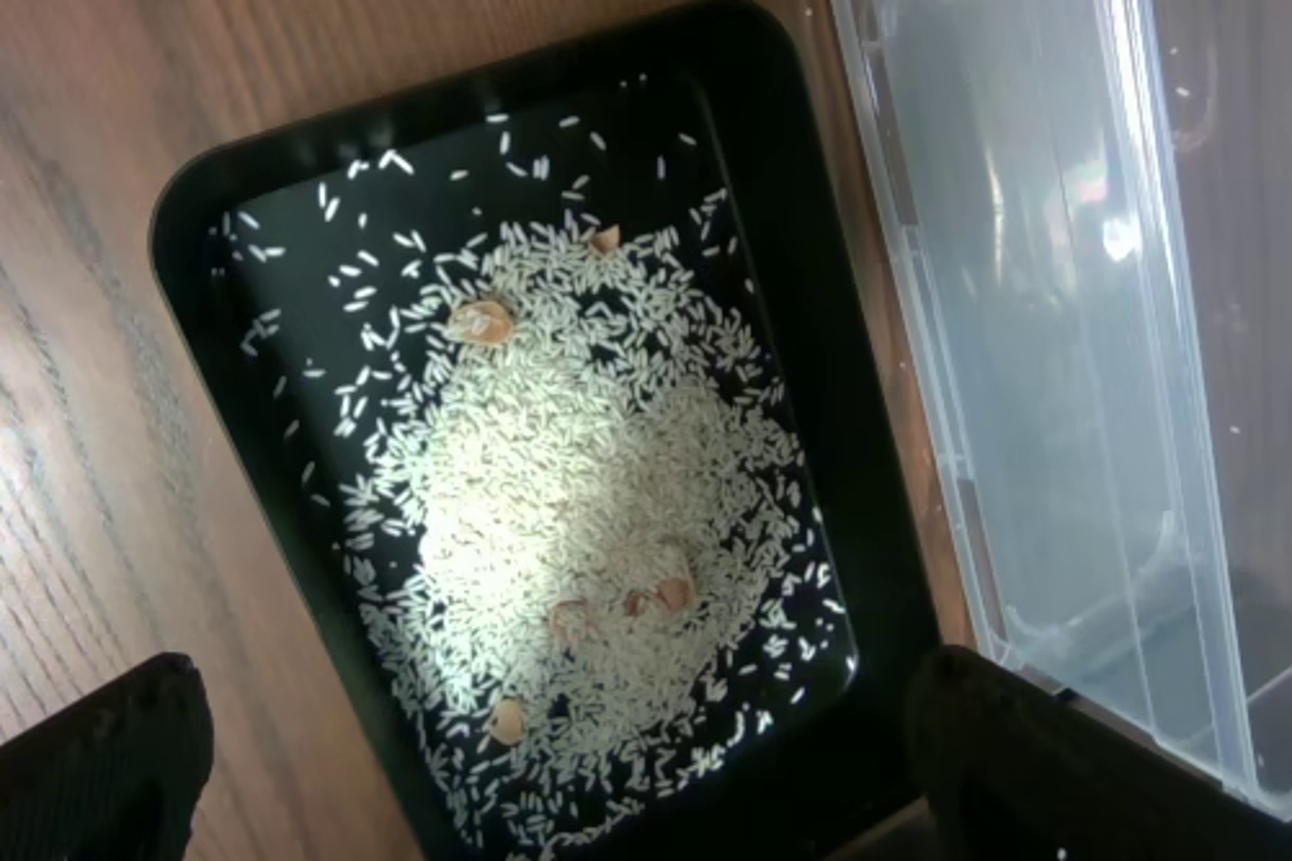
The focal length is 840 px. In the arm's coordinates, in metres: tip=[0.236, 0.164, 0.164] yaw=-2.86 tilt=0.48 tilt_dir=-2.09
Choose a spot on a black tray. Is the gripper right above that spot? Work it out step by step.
Black tray: pixel (813, 782)
Going straight down, the gripper lands at: (353, 437)
Gap right in the picture ≈ 0.170 m
Gap up in the picture ≈ -0.143 m
Picture right, in the arm's axes = (cos(yaw), sin(yaw)) = (cos(-2.86), sin(-2.86)) = (-0.961, -0.278)
Picture up, in the arm's axes = (-sin(yaw), cos(yaw)) = (0.278, -0.961)
Move = gap right * picture right + gap up * picture up = 0.170 * (-0.961, -0.278) + (-0.143) * (0.278, -0.961) = (-0.203, 0.090) m
New position = tip + move = (0.236, 0.164) + (-0.203, 0.090) = (0.033, 0.254) m
Distance to move = sqrt((-0.203)^2 + 0.090^2) = 0.222 m
Lined up (within 0.02 m)? 0.222 >= 0.02, so no
